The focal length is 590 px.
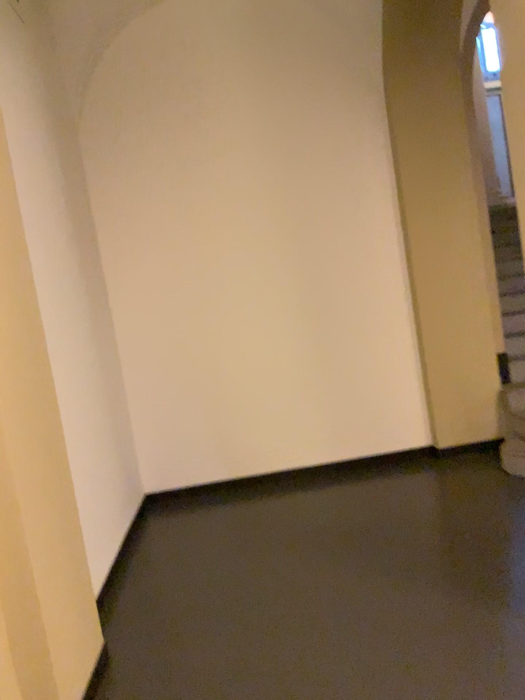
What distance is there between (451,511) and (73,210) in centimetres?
303

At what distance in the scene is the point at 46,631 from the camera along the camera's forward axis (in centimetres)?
194

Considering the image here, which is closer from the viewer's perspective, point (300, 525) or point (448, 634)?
point (448, 634)

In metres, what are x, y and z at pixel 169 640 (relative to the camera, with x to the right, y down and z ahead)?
(-0.42, 1.36, 2.67)

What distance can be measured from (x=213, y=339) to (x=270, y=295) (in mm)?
554

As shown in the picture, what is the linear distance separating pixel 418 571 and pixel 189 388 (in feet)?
7.29

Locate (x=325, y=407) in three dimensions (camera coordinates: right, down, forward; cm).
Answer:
(50, 51, 456)

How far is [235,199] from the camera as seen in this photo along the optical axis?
175 inches

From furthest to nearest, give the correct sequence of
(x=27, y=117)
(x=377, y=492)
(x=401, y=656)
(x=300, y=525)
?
(x=377, y=492), (x=300, y=525), (x=27, y=117), (x=401, y=656)

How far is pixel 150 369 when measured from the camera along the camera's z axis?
449cm

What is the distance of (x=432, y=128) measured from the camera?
4.32 meters

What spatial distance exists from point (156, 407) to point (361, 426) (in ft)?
5.26

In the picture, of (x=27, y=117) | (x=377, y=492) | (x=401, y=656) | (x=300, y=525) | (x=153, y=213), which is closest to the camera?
(x=401, y=656)

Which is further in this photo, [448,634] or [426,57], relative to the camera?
[426,57]

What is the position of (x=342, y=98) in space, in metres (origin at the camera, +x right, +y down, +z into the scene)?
(0.61, -1.84, 4.41)

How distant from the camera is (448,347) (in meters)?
4.43

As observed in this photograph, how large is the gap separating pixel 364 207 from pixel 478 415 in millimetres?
1825

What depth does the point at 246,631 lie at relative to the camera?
8.66 ft

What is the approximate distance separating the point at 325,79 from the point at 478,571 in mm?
3509

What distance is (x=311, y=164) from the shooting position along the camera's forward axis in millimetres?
4449

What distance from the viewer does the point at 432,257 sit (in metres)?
4.39

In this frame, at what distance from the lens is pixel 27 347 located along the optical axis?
216cm

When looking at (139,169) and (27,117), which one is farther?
(139,169)
